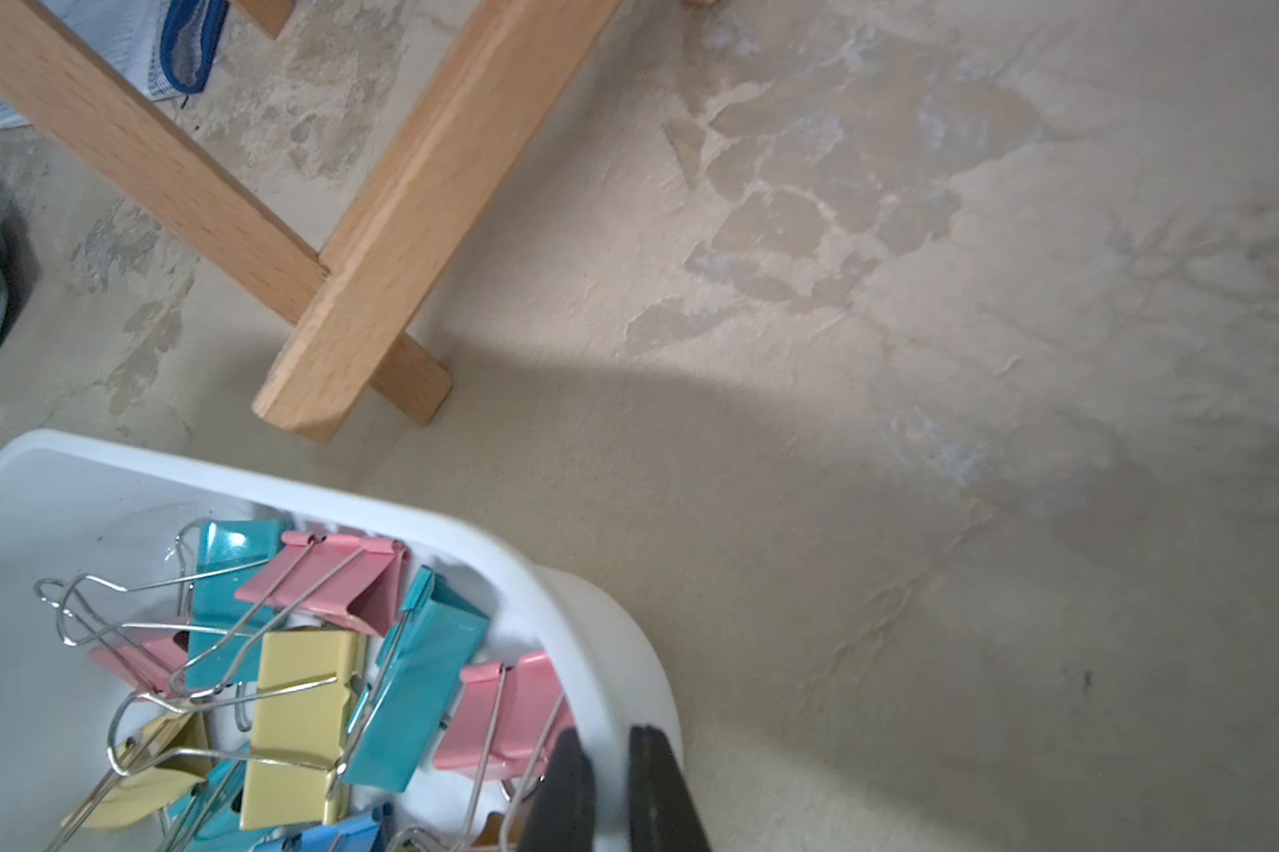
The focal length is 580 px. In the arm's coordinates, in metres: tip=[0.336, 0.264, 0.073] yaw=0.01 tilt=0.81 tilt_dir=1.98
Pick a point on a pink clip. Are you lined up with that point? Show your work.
Pink clip: at (459, 744)
Where the gripper would land if lowered vertically: (701, 709)
Error right in the picture ≈ -0.055 m
Error up in the picture ≈ -0.007 m
Picture right, in the arm's axes = (cos(yaw), sin(yaw)) = (cos(0.01), sin(0.01)) = (1.000, 0.010)
Picture up, in the arm's axes = (-sin(yaw), cos(yaw)) = (-0.010, 1.000)
Move = error right · picture right + error up · picture up = -0.055 · (1.000, 0.010) + (-0.007) · (-0.010, 1.000) = (-0.055, -0.008) m
Target = tip + move = (0.336, 0.264) + (-0.055, -0.008) = (0.281, 0.256) m
Length of the move = √((-0.055)² + (-0.008)²) = 0.056 m
Lined up (within 0.02 m)? 0.056 ≥ 0.02, so no
